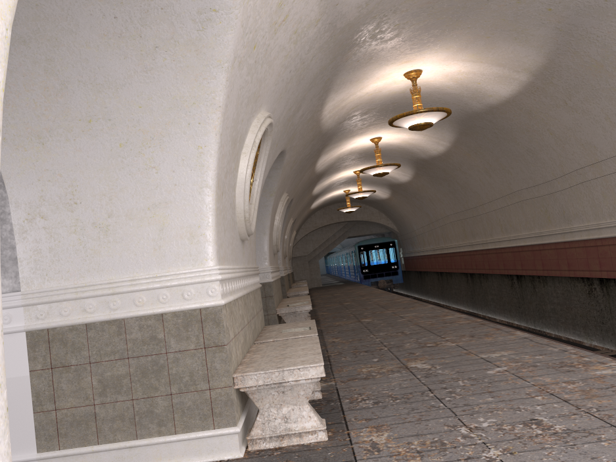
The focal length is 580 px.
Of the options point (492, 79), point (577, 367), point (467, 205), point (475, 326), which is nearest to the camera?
point (577, 367)

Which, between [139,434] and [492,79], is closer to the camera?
[139,434]

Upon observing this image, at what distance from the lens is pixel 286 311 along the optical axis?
9.84m

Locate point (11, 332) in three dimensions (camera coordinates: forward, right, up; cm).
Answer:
(377, -192, -66)

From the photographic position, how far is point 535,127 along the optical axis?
33.5ft

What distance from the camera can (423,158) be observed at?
15.9 m

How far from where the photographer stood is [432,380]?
5198mm

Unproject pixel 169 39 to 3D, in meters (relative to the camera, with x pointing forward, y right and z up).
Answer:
(3.37, -0.80, 1.12)

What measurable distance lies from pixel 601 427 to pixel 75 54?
375 centimetres

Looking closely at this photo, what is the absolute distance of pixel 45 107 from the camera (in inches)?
141

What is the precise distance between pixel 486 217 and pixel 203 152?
503 inches

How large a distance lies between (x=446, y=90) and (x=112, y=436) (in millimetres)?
8499

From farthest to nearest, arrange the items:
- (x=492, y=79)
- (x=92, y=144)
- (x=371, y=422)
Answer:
(x=492, y=79) > (x=371, y=422) > (x=92, y=144)

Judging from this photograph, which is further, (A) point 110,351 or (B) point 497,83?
(B) point 497,83

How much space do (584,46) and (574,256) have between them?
4.72 meters

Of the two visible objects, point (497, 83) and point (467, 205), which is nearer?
point (497, 83)

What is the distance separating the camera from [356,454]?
350 centimetres

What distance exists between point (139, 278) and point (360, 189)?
15457 millimetres

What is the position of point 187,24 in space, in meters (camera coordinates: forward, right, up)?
(3.31, -0.69, 1.18)

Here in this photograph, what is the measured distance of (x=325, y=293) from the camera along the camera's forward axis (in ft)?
75.3

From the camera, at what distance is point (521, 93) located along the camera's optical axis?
9477 mm

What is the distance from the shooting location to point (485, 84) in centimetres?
970

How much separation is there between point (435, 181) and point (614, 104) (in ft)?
30.7
